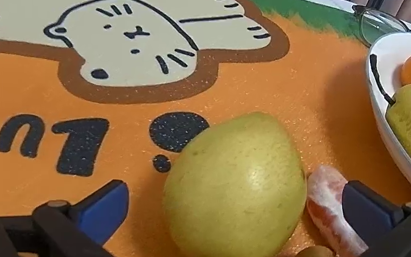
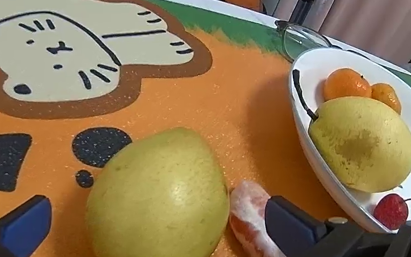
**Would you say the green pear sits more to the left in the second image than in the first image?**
yes

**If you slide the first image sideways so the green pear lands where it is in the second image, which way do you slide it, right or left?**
left

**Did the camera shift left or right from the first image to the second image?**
right

